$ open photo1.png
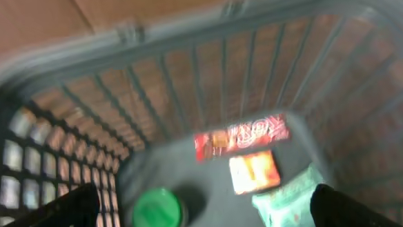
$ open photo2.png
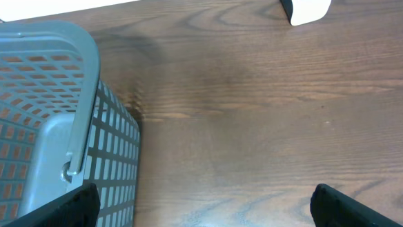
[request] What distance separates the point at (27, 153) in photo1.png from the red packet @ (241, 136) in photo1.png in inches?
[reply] around 12.1 inches
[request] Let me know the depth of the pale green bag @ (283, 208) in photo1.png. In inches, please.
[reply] around 13.2 inches
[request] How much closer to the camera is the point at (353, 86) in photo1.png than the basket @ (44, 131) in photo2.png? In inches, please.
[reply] 8.2 inches
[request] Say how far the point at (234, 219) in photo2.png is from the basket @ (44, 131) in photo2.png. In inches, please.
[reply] around 17.7 inches
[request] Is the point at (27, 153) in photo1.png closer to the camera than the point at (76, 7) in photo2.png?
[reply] yes
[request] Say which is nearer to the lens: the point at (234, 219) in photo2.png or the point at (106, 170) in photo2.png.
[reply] the point at (106, 170) in photo2.png
